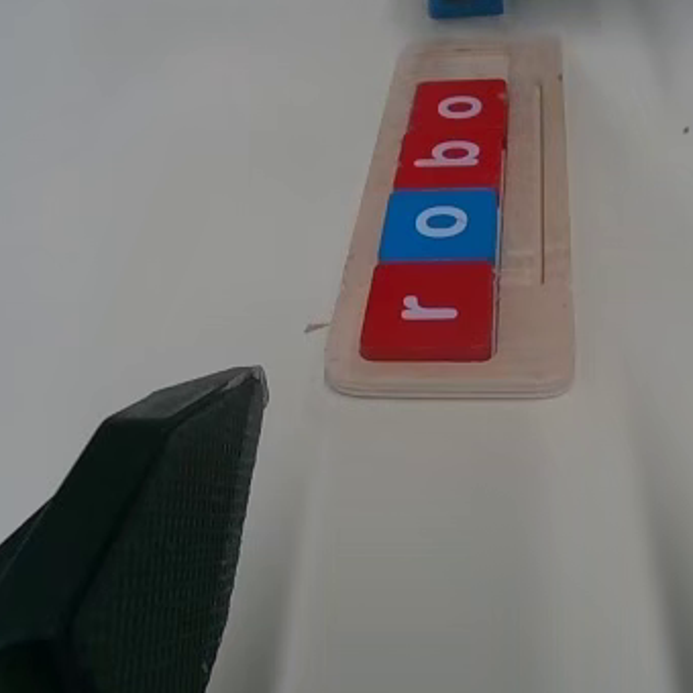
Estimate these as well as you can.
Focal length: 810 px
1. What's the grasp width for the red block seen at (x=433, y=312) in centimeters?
3.1cm
